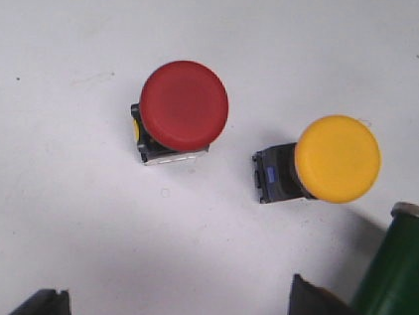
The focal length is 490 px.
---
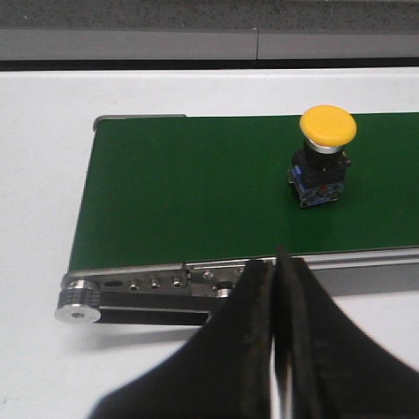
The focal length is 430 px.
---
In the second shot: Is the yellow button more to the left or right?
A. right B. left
A. right
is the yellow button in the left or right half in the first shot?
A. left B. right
B. right
